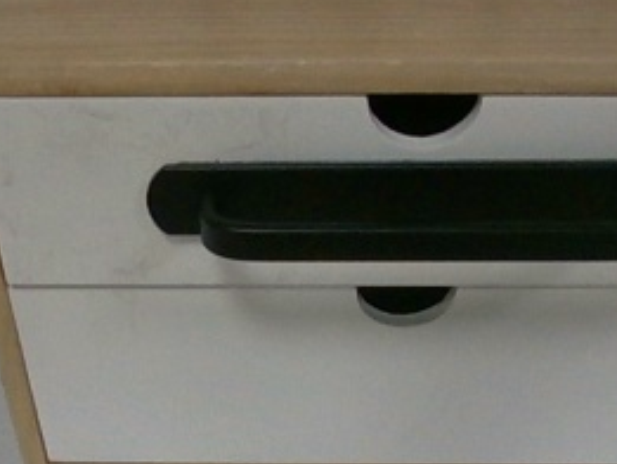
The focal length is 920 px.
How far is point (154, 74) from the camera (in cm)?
32.1
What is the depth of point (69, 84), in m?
0.32
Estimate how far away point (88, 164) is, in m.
0.33
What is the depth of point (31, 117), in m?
0.33
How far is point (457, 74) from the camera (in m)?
0.32
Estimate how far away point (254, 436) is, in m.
0.39
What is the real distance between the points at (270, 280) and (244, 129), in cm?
6.4
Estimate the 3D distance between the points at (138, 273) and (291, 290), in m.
0.06
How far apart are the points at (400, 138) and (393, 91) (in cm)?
1.8
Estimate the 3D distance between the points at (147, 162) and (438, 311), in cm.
13.1
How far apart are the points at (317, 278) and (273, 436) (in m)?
0.07
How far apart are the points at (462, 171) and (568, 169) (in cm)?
3.6
